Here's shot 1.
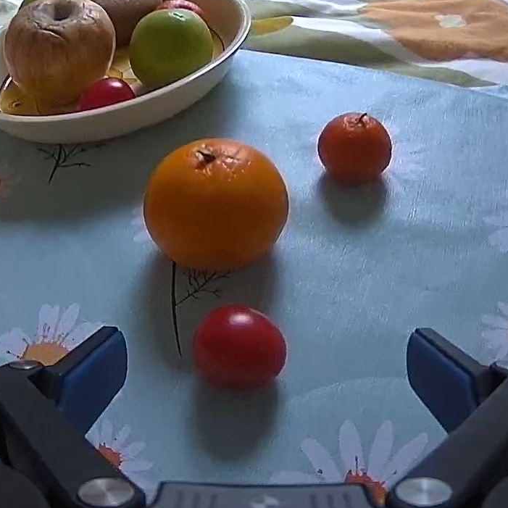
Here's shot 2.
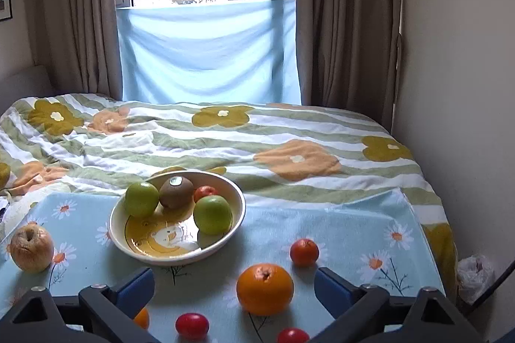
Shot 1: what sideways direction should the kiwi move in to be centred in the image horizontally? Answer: right
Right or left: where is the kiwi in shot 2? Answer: left
